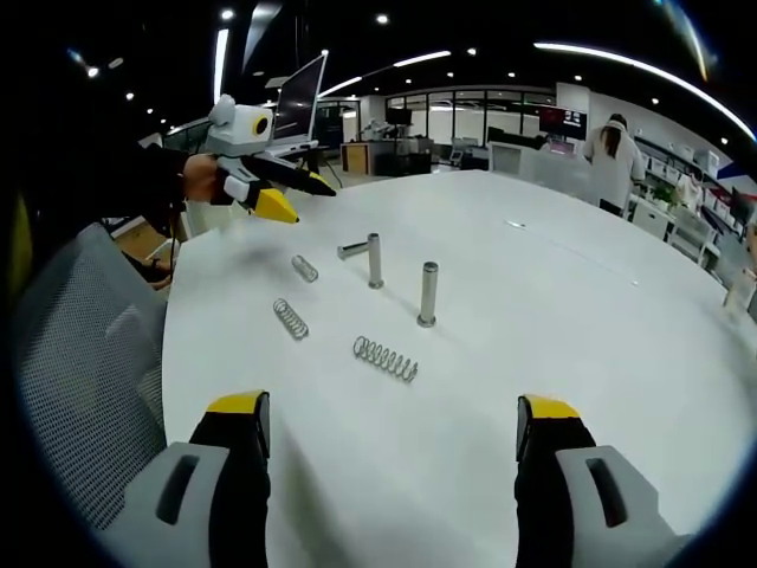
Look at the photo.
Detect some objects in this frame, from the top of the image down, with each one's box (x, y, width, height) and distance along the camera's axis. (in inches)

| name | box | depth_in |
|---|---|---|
| black monitor | [273, 54, 53, 89] | 20.7 |
| black monitor | [538, 106, 50, 34] | 75.9 |
| black monitor | [386, 108, 26, 17] | 153.9 |
| wooden cabinet | [343, 143, 27, 32] | 171.9 |
| metal pin | [368, 233, 15, 56] | 10.5 |
| metal pin | [337, 241, 31, 19] | 12.9 |
| metal spring | [291, 254, 27, 29] | 11.9 |
| metal pin | [418, 262, 21, 66] | 8.6 |
| metal spring | [273, 298, 36, 42] | 9.1 |
| metal spring | [354, 336, 64, 47] | 7.4 |

